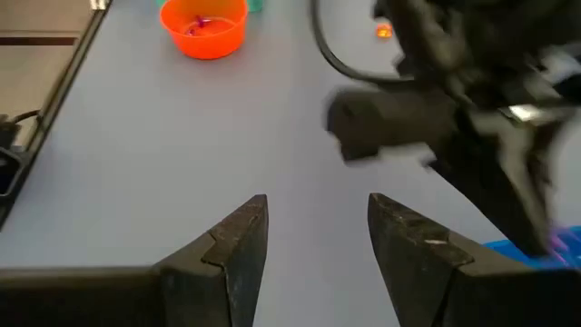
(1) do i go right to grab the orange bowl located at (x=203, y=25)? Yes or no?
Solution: No
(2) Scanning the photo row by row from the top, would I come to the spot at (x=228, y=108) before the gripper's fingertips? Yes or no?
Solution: Yes.
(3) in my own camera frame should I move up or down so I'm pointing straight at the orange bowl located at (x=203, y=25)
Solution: Up, toward the orange bowl located at (x=203, y=25).
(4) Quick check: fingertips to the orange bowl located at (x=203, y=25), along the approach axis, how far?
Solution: The orange bowl located at (x=203, y=25): 0.395 metres.
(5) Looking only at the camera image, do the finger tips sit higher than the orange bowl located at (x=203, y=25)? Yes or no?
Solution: No.
